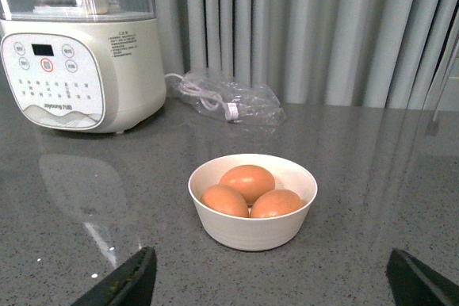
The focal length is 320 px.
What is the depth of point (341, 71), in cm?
65.4
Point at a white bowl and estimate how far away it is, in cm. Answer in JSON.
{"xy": [253, 235], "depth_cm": 25.5}
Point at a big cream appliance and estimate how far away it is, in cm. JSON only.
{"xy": [80, 52], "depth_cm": 41.0}
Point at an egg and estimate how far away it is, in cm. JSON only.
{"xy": [274, 203], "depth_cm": 26.5}
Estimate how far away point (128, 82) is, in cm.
46.2
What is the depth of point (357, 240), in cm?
29.3
